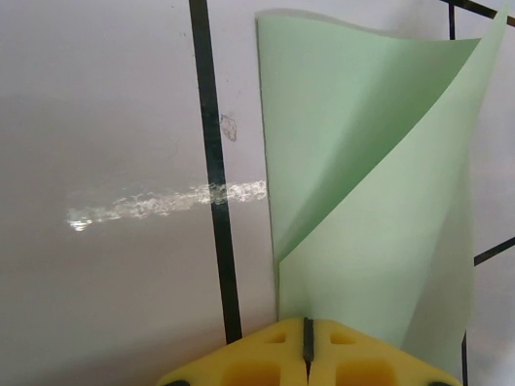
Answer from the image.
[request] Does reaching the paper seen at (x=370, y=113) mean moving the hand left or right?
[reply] From what I can see, right.
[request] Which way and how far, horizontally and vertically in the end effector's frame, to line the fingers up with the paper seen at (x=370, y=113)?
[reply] It's 1.8 cm to the right and 4.5 cm up.
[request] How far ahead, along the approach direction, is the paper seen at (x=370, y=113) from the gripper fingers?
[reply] Approximately 4.2 cm.
